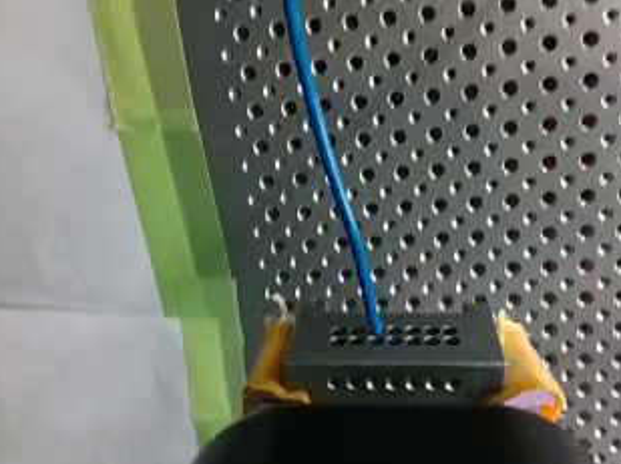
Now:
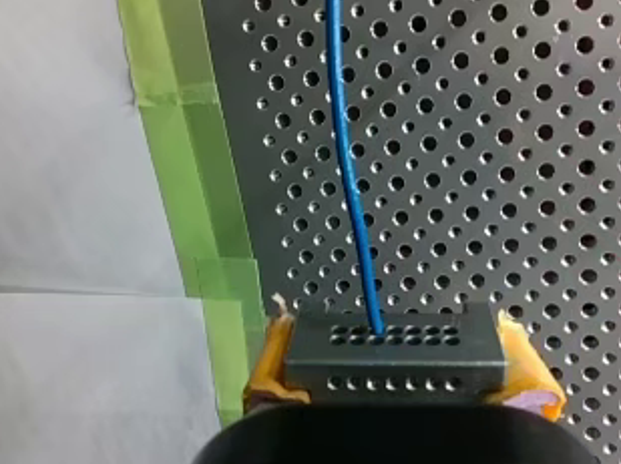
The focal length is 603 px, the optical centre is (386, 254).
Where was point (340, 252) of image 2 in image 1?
[316, 272]
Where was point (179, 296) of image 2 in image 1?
[157, 315]
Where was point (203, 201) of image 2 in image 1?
[182, 223]
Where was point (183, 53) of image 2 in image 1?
[162, 81]
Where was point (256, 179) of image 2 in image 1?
[233, 203]
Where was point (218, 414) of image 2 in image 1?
[194, 428]
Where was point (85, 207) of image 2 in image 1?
[62, 227]
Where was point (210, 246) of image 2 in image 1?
[188, 265]
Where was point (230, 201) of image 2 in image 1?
[208, 224]
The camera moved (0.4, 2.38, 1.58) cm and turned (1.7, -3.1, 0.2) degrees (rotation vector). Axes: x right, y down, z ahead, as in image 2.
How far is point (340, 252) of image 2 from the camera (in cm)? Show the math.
In image 1: (316, 272)
Lens distortion: small
Corrected for the turn = (316, 272) rotated by (-1.7, 3.1, -0.2) degrees = (349, 290)
Parallax in y = 290 - 252 = 38 px
Pixels from centre = 290 - 254 = 36 px
Depth = (focal length * move down - pixels from centre * move ahead) / parallax = (603 * 2.38 - 36 * 1.58) / 38 = (1435.14 - 56.88) / 38 = 1378.26 / 38 = 36.3 cm
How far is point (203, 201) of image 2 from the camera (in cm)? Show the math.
In image 1: (182, 223)
Lens distortion: small
Corrected for the turn = (182, 223) rotated by (-1.7, 3.1, -0.2) degrees = (218, 242)
Parallax in y = 242 - 201 = 41 px
Pixels from centre = 242 - 254 = -12 px
Depth = (focal length * move down - pixels from centre * move ahead) / parallax = (603 * 2.38 - (-12) * 1.58) / 41 = (1435.14 - (-18.96)) / 41 = 1454.1 / 41 = 35.5 cm
